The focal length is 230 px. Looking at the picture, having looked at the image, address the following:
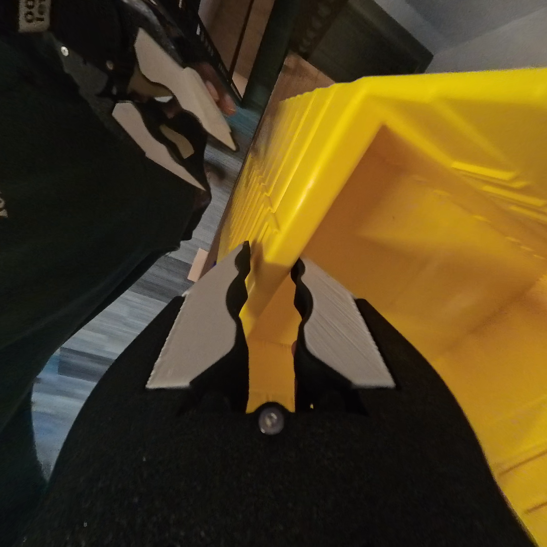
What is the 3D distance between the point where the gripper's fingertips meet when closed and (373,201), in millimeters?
90

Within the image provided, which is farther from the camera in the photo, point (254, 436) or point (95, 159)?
point (95, 159)

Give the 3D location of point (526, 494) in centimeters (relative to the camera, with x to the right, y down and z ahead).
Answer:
(21.3, 18.6, 19.3)

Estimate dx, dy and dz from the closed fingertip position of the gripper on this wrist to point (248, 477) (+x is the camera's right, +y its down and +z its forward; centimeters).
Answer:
(-0.5, 5.3, -10.9)

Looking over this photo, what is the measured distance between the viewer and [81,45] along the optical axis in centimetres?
18.1

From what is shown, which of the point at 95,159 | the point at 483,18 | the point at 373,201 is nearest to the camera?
the point at 373,201

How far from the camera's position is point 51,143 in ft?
0.817

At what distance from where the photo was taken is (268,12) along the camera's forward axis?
1.037m

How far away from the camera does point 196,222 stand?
1.846 feet

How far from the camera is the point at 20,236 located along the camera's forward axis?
0.785 ft

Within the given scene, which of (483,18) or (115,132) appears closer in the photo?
(115,132)

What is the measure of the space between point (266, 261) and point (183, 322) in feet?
0.176

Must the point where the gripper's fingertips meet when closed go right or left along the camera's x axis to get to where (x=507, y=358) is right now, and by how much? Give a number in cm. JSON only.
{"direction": "right", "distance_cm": 23.1}

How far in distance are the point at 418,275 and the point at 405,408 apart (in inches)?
7.92

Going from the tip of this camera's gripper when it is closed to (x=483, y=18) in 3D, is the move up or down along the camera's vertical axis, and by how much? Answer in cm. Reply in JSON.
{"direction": "up", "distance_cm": 93.4}

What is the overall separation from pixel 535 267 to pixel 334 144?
0.258 meters

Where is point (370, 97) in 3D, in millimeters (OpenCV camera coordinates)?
(34, -63, 82)

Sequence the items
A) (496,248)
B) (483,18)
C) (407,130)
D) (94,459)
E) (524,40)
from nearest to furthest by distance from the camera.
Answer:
(94,459), (407,130), (496,248), (524,40), (483,18)

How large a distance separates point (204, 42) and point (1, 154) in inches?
15.06

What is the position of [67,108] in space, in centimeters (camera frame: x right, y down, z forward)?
(-23.0, -18.4, 25.5)

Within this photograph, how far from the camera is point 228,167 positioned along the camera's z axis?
1451 millimetres

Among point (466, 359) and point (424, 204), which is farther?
point (466, 359)

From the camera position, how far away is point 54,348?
0.328 meters

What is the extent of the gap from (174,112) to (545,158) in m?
0.290

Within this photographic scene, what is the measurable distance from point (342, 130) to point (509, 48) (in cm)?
128.8

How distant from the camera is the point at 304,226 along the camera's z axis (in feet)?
0.358

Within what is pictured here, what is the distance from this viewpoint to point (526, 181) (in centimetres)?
7.9
